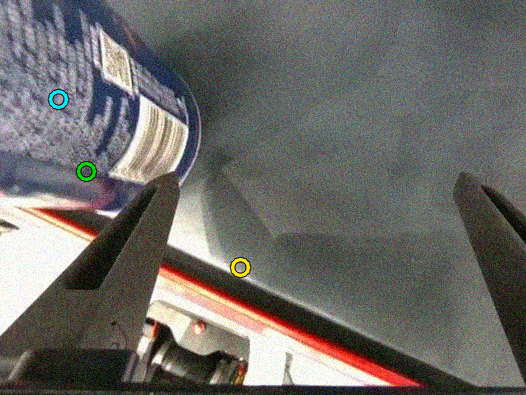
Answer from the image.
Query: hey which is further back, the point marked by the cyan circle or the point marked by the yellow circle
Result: The point marked by the yellow circle.
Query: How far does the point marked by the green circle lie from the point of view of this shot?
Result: About 0.102 m.
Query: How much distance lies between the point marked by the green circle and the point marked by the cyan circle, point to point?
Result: About 0.025 m.
